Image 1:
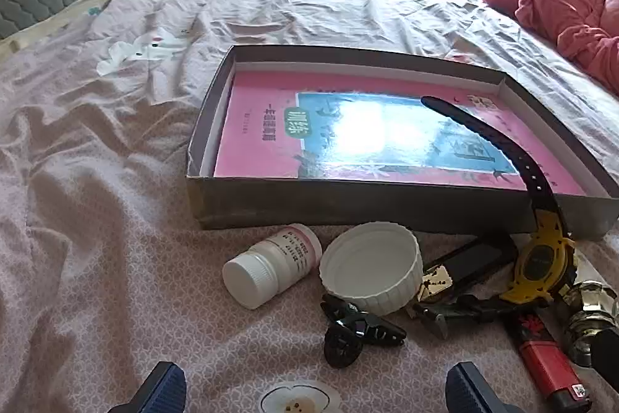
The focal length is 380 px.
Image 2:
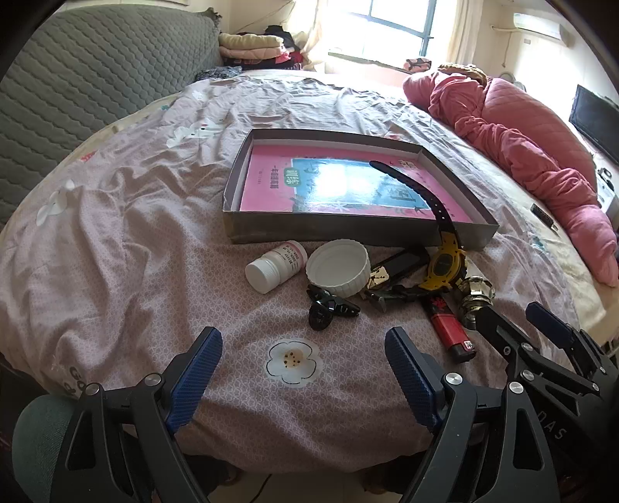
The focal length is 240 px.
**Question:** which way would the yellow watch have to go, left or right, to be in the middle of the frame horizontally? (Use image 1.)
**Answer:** left

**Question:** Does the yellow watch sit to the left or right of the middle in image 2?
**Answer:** right

